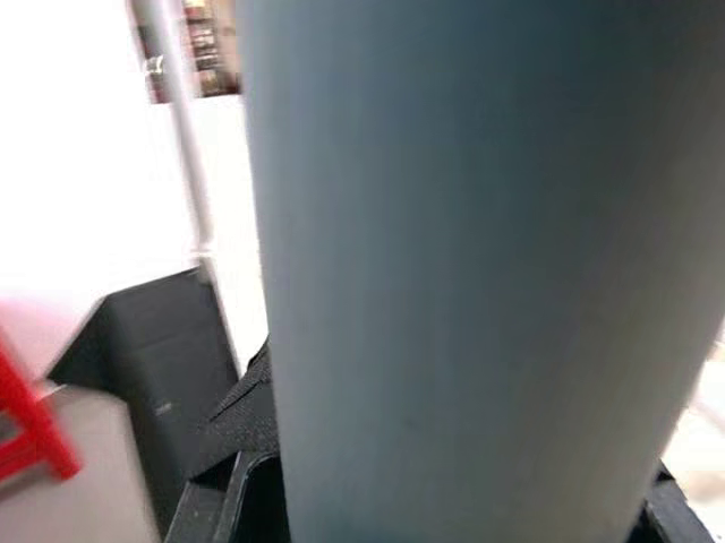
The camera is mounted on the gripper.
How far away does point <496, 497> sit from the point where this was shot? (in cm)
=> About 5.5 cm from the camera.
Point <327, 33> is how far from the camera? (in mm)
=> Its depth is about 40 mm.
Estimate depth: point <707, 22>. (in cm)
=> Around 3.7 cm.
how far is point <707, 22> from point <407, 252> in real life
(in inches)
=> ~1.2 in
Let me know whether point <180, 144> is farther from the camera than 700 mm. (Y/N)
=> N.
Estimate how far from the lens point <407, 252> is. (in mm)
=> About 44 mm from the camera.
